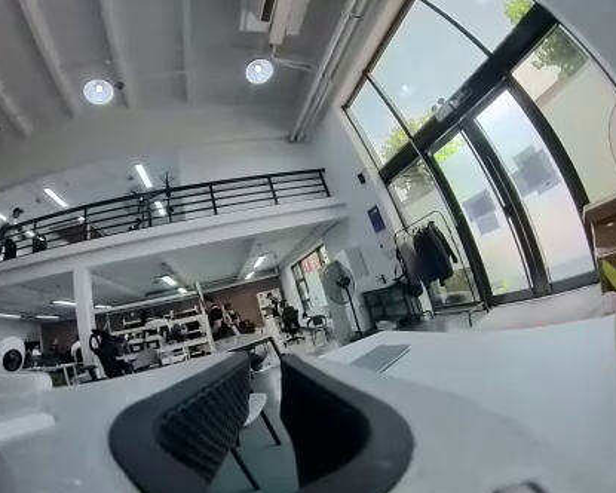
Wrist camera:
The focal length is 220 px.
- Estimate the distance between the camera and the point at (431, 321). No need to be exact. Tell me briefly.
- Approximately 11 feet.
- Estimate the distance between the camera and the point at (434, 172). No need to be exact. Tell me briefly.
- Approximately 10 feet.
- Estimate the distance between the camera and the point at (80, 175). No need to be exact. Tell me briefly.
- Approximately 13 feet.
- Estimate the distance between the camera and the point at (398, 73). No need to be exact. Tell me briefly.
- Approximately 10 feet.
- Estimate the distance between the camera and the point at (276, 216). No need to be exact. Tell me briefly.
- Approximately 14 feet.
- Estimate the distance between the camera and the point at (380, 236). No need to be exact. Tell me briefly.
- Approximately 14 feet.
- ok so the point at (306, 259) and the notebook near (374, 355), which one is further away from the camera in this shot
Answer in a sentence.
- The point at (306, 259) sits farther back.
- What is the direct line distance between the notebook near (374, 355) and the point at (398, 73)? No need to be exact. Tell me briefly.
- About 14 feet, straight-line.
